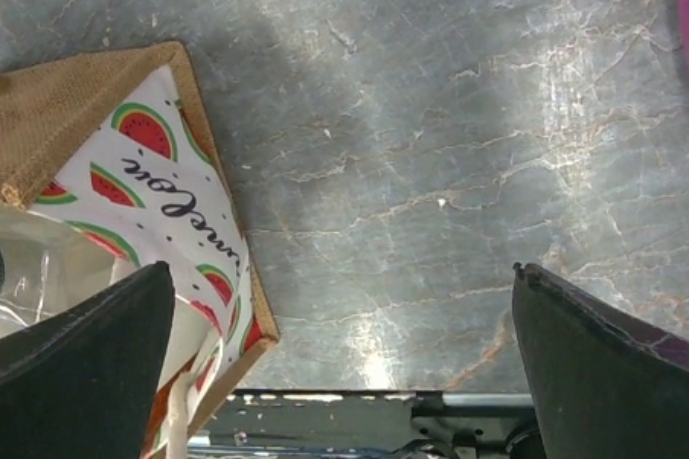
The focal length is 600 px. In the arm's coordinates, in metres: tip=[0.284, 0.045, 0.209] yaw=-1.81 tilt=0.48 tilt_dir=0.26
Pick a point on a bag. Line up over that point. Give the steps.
Bag: pixel (89, 154)
Going straight down, the gripper lands at: (431, 86)
Error right in the image ≈ -0.146 m
Error up in the image ≈ -0.016 m
Image right, in the arm's axes = (cos(yaw), sin(yaw)) = (cos(-1.81), sin(-1.81)) = (-0.237, -0.972)
Image up, in the arm's axes = (-sin(yaw), cos(yaw)) = (0.972, -0.237)
Move = error right × image right + error up × image up = -0.146 × (-0.237, -0.972) + (-0.016) × (0.972, -0.237) = (0.019, 0.146) m
Target = tip + move = (0.284, 0.045) + (0.019, 0.146) = (0.303, 0.191) m
Length of the move = √(0.019² + 0.146²) = 0.147 m
Lined up before the move (within 0.02 m)? 0.147 ≥ 0.02, so no
